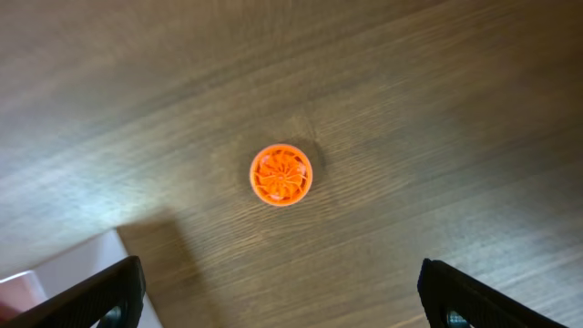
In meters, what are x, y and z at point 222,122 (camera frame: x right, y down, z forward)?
(-0.060, -0.037, 0.269)

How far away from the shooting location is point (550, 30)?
0.263 m

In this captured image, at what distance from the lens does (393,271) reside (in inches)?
10.88

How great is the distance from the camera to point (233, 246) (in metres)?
0.276

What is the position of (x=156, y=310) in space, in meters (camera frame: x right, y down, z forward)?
(-0.127, 0.141, 0.280)

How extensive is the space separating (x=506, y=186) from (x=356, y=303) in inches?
6.96

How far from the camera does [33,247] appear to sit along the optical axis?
0.909 feet

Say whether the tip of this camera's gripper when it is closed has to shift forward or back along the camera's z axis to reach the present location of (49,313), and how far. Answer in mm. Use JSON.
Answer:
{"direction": "back", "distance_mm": 36}

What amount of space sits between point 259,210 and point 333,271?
91 millimetres

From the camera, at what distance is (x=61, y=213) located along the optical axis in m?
0.275

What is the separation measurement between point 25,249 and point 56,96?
148 mm

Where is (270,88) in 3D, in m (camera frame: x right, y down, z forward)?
(-0.017, -0.067, 0.268)

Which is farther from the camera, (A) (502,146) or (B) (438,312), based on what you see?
(A) (502,146)

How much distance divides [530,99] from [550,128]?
3.3 centimetres

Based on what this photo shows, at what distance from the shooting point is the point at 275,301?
27.9cm

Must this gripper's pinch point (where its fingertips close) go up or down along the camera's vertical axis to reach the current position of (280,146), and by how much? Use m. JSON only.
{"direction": "up", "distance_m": 0.049}

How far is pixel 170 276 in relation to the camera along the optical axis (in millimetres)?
278

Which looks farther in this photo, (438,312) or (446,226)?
(446,226)

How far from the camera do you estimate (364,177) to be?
272mm

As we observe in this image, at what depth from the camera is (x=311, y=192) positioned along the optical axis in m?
0.273

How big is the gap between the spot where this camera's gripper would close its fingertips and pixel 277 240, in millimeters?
185

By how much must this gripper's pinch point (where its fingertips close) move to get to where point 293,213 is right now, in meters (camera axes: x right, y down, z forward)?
(0.005, 0.012, 0.179)

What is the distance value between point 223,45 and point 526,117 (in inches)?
11.15

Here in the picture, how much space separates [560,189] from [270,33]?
0.304m
